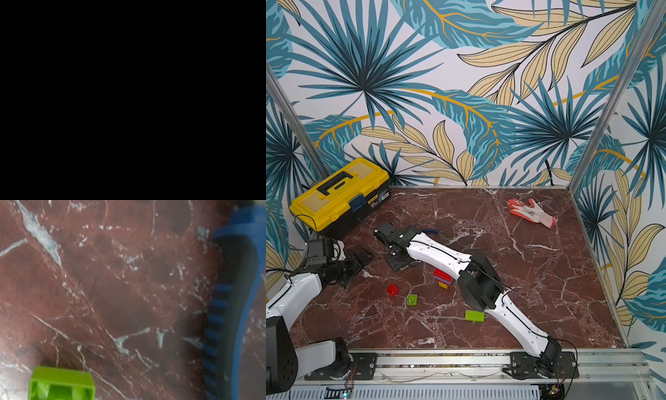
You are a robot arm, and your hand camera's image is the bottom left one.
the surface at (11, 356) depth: 0.120 meters
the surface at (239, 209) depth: 0.137 meters
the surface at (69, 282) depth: 0.127 meters
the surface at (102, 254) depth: 0.132 meters
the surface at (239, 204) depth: 0.141 meters
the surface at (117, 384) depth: 0.138 meters
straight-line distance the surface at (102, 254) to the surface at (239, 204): 0.069 meters
